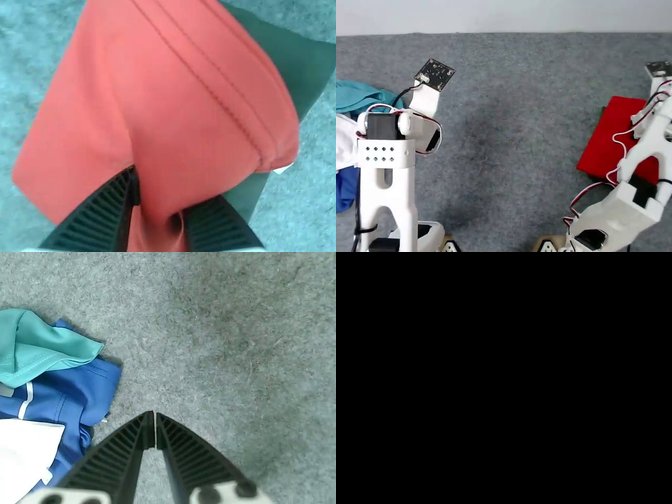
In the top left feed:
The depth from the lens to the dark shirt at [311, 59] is 162 millimeters.
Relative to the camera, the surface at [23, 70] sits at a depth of 187 millimeters.
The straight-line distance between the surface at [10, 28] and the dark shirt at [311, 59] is 195 millimeters.
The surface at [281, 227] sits 239 millimeters from the camera.
